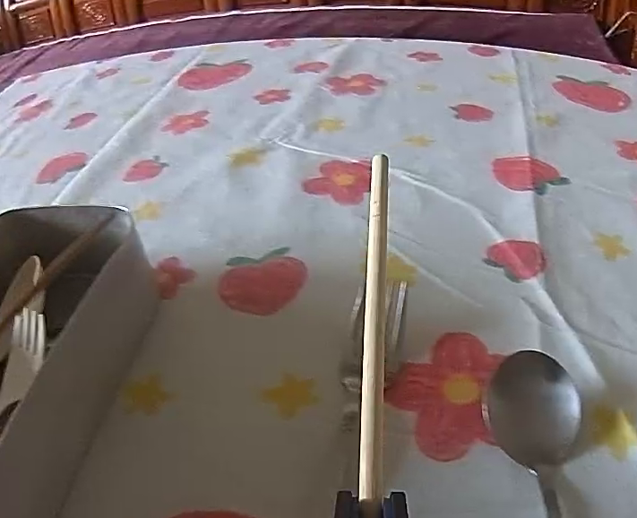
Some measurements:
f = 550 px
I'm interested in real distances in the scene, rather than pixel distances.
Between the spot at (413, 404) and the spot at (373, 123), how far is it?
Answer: About 26.6 cm, straight-line.
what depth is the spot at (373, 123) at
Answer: I'd say 43.5 cm.
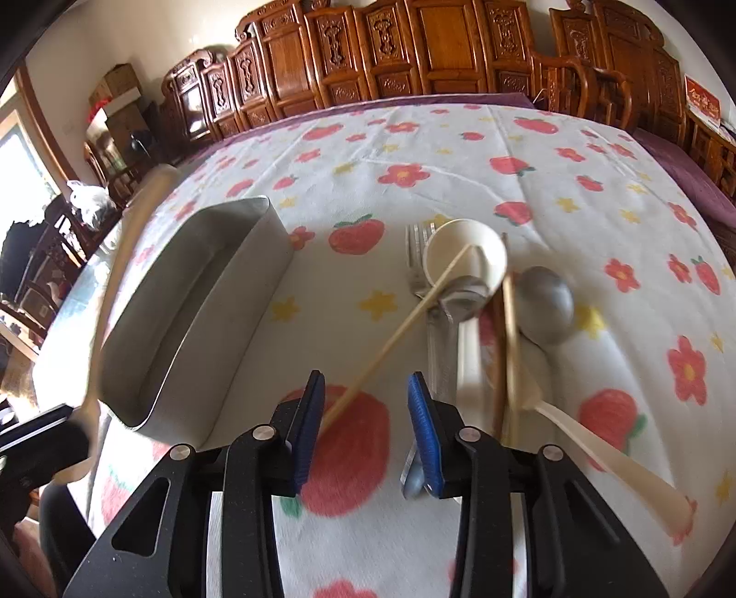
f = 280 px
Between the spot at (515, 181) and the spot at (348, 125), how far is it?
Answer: About 34.2 cm, straight-line.
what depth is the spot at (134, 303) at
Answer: I'd say 19.4 cm.
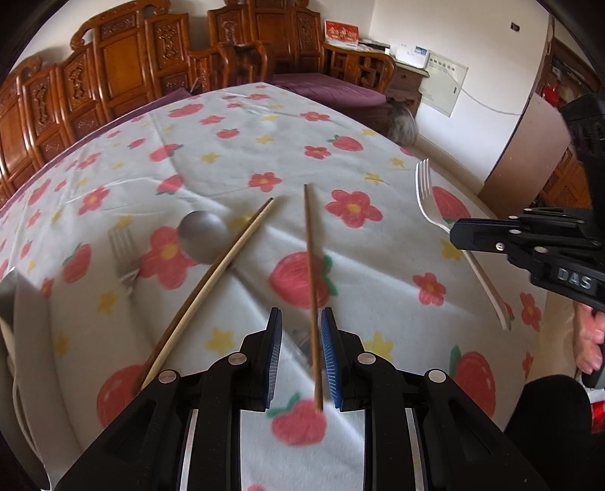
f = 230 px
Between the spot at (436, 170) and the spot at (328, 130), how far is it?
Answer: About 139.8 cm, straight-line.
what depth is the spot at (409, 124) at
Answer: I'd say 132.1 cm.
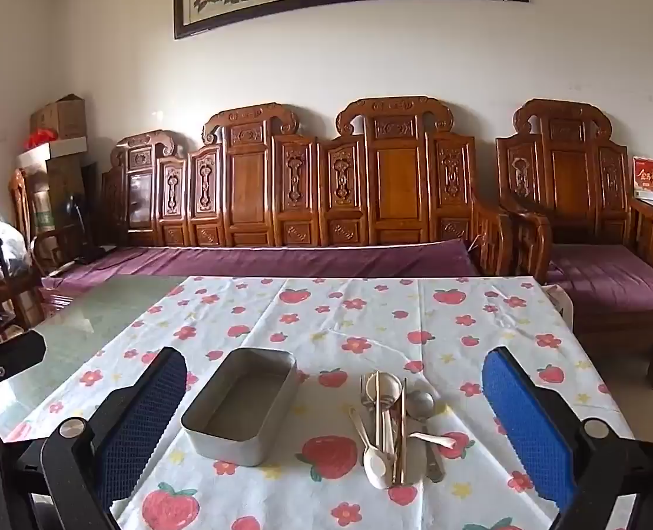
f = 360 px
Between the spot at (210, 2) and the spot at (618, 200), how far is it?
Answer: About 224.7 cm, straight-line.
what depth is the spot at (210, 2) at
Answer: I'd say 145.4 cm.
